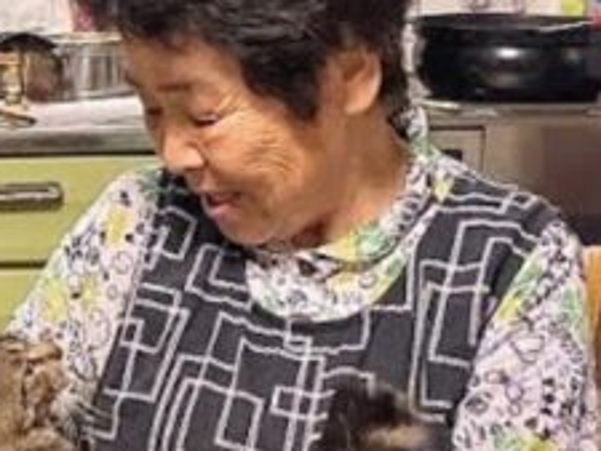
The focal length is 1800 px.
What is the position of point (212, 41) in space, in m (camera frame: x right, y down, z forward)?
(-0.07, -0.14, 1.40)

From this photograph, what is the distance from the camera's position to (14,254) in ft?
8.57

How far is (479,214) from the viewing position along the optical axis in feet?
4.99

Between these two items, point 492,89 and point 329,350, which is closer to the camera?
point 329,350

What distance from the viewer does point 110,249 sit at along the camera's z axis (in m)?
1.59

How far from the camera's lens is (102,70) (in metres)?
2.80

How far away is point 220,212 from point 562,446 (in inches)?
13.2

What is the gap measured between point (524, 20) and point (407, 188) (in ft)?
4.75

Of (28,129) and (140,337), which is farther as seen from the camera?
(28,129)

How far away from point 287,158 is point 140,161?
1207mm

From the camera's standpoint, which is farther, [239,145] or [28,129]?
[28,129]

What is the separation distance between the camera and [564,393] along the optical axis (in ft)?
4.69

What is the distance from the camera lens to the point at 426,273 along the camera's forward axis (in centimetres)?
150

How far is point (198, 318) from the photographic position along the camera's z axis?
1.55m

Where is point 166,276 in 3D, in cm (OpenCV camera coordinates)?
(-12, 4, 157)

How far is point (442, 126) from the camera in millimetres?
2703

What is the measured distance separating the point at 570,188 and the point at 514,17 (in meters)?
0.38

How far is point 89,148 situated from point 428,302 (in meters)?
1.22

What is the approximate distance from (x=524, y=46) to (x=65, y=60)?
709 millimetres

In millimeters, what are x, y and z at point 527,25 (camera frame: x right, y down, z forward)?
(354, -314, 2848)

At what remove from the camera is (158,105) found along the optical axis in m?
1.45
